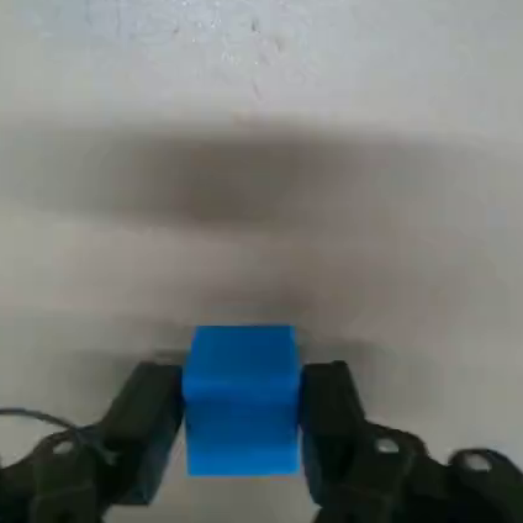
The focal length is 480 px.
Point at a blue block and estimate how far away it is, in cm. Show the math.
Position in the image: (241, 375)
Opposite edges: (241, 326), (241, 475)
Size in pixels = 475 − 326 = 149 px
Physical size ≈ 4.5 cm
Depth = focal length × physical size ÷ size in pixels = 480 × 4.5 ÷ 149 = 14.5 cm
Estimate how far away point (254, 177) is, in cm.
15.7
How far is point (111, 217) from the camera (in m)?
0.158
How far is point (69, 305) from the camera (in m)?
0.166
